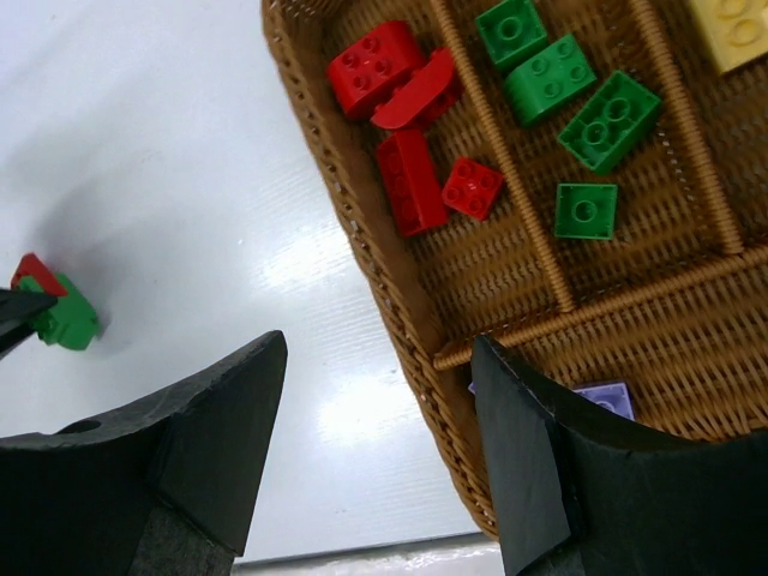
Would pulling the green brick near [558, 75] toward the yellow lego near [732, 24] mean dragging it to the left in the image?
A. no
B. yes
A
If each half of the frame held a separate inventory, which half's inventory, left or right, would contain the yellow lego near [732, 24]?
A. left
B. right
B
Which side, right or left, should the arm veer to deliberately nudge the green lego near [622, 111]?
A. left
B. right
B
Counting pixel columns from the left edge, does the red lego near [379, 63] sit in a higher-numbered column than the green brick near [558, 75]?
A. no
B. yes
A
If the hand sits mid-frame, which side of it, left or right, has less room to spare because of the green lego near [622, 111]?
A. left
B. right
B
